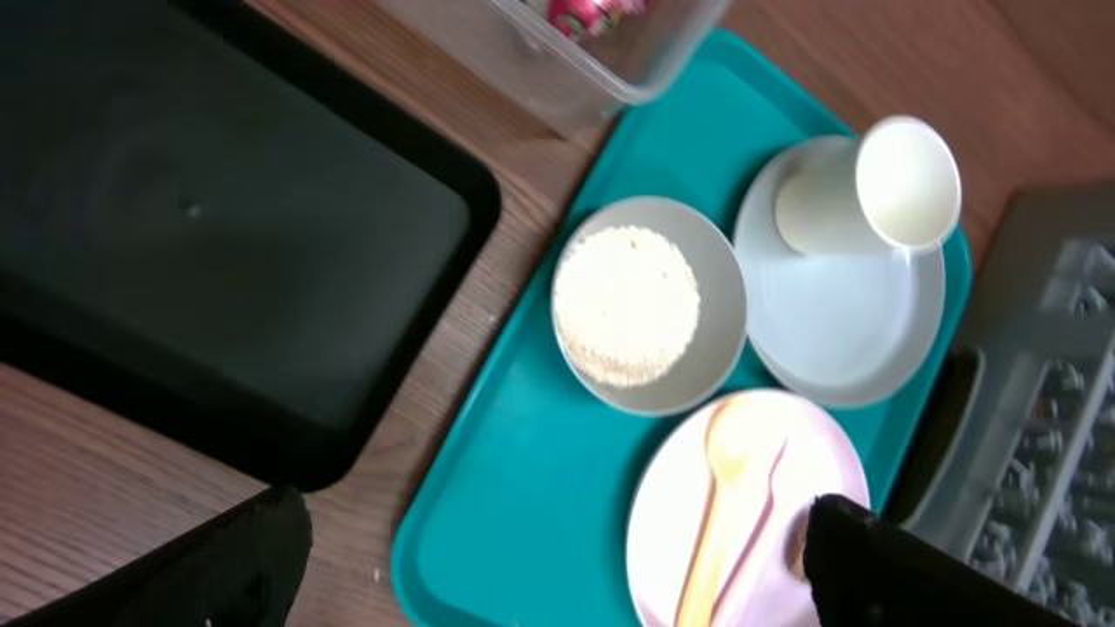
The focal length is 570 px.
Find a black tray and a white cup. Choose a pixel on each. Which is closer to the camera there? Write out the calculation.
Black tray: pixel (250, 220), depth ≈ 29.3 cm
White cup: pixel (838, 211), depth ≈ 32.3 cm
Depths: 29.3 < 32.3
Closer: black tray
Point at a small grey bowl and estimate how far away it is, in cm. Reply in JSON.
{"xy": [671, 394], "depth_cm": 33.6}
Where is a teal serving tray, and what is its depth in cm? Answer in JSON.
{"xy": [509, 540], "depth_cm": 33.2}
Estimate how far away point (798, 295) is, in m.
0.40
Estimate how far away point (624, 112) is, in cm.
36.3
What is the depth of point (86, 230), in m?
0.27
